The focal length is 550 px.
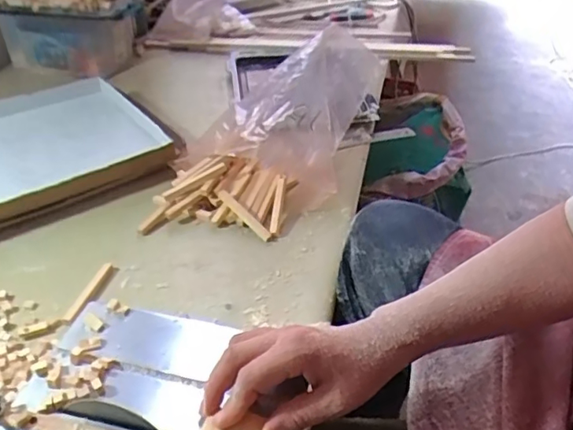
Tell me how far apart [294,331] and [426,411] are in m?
0.19

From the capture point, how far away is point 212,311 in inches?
25.57

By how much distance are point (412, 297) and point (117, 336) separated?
0.866 feet

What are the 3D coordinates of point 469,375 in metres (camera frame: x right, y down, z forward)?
(0.172, 0.151, 0.518)

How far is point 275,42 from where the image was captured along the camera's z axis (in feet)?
5.17

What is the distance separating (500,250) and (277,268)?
315 millimetres

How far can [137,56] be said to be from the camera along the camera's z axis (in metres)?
1.33

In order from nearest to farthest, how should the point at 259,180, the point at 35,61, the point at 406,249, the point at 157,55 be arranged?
the point at 406,249
the point at 259,180
the point at 35,61
the point at 157,55

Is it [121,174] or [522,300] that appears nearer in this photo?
[522,300]

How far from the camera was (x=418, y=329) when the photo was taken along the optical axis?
16.78 inches

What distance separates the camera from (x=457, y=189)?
140.2 centimetres

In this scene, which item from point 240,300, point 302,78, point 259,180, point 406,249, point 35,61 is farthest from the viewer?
point 35,61

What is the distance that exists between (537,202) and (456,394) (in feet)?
5.78

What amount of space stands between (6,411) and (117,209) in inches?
17.44

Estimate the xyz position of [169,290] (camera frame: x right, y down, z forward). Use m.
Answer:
(-0.145, 0.093, 0.680)

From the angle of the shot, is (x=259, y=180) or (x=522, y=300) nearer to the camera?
(x=522, y=300)

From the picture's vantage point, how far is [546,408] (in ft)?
1.55

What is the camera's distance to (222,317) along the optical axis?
0.64 metres

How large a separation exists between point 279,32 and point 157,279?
1.12 metres

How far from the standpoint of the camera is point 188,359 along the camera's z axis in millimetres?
516

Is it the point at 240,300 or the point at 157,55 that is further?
the point at 157,55

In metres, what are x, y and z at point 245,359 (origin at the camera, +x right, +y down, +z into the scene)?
(-0.030, 0.108, 0.412)

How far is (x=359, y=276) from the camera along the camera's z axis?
2.071 ft
